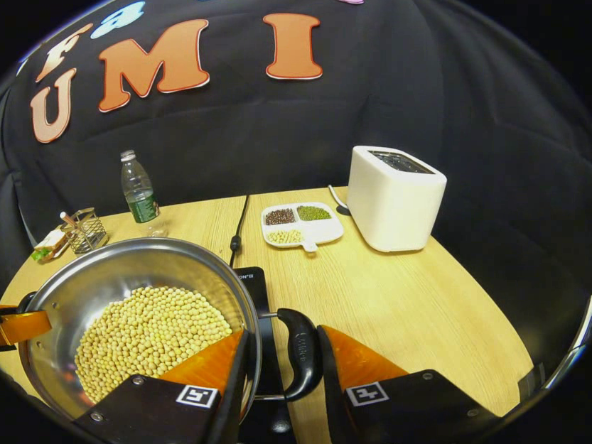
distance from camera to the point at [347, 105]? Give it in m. 0.557 m
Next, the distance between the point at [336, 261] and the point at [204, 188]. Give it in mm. 454 mm
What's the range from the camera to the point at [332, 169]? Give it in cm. 65.9 cm
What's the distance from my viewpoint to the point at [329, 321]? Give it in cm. 26.0 cm
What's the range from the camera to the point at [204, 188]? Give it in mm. 614 mm
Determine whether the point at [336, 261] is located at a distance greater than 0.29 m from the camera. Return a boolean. true
